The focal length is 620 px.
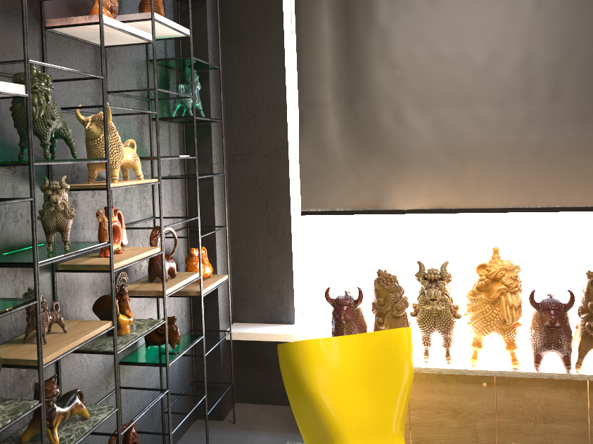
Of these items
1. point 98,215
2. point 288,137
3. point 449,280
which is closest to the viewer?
point 98,215

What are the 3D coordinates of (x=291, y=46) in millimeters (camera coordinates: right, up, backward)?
(-33, 1237, -4303)

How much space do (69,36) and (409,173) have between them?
225 centimetres

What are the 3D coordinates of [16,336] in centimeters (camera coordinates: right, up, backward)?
(-105, -43, -235)

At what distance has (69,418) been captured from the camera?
8.10 feet

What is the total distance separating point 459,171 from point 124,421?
2431 millimetres

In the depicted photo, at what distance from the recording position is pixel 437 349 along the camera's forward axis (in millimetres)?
3792

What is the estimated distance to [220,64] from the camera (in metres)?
3.86

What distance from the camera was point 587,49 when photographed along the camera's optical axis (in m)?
3.73

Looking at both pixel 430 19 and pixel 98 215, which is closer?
pixel 98 215

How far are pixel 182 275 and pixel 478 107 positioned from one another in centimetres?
209

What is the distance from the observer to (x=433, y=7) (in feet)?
12.7

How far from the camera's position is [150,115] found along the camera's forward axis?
3.46m

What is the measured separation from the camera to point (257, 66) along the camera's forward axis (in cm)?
414

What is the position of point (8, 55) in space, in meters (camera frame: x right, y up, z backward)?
(-1.09, 0.62, -2.26)

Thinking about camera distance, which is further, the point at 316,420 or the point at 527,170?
the point at 527,170

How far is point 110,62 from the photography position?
9.90 ft

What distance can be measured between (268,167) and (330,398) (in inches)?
72.0

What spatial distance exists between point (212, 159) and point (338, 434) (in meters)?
1.90

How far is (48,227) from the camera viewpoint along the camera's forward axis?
2222mm

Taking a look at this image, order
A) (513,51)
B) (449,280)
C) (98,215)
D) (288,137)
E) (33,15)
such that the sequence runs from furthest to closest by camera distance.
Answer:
(288,137) → (513,51) → (449,280) → (98,215) → (33,15)

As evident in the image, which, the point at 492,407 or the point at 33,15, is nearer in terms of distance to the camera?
the point at 33,15

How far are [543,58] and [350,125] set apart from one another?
124 cm
